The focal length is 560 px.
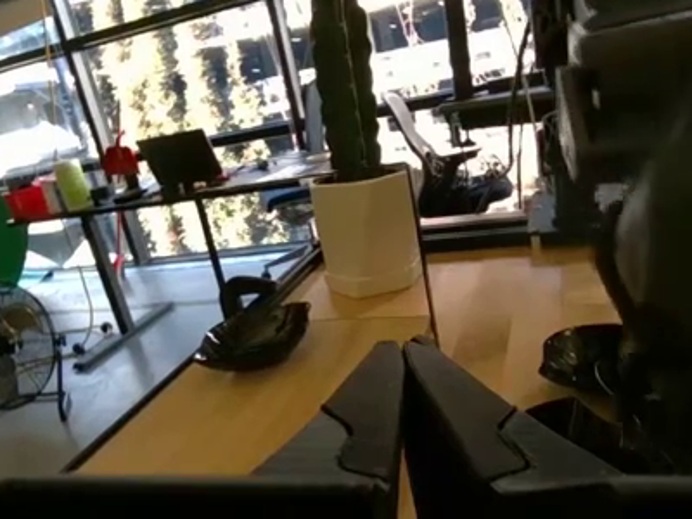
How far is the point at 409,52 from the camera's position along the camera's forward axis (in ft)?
9.93

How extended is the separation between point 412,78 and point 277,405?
288.9 centimetres

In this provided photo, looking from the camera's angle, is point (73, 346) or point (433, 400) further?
point (73, 346)

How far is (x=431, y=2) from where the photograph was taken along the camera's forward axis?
2912 mm

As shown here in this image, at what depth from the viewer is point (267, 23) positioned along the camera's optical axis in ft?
10.44

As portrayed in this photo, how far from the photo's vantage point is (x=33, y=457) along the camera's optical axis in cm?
181.3

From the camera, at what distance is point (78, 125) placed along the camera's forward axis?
355.0 centimetres

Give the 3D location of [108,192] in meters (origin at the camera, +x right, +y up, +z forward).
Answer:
(-0.952, 0.265, 2.243)

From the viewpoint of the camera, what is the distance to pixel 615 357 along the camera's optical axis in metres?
0.41

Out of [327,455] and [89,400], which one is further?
[89,400]

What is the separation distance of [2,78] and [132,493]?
167.85 inches

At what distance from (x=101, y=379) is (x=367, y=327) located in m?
2.06

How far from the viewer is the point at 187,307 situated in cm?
293.7

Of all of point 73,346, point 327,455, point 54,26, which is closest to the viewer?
point 327,455

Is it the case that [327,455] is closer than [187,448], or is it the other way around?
[327,455]

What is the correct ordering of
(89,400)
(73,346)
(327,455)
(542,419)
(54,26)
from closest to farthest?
(327,455), (542,419), (89,400), (73,346), (54,26)

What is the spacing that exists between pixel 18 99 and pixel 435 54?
8.605ft

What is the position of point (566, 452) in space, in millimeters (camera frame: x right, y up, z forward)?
(24, -21, 61)

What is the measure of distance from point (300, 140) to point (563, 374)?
302.7cm

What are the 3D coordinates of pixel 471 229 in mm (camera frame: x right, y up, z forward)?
(179, 43, 800)

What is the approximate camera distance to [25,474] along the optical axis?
172.1 centimetres

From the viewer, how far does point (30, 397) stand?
2.12 metres

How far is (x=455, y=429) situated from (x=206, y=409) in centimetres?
40.1
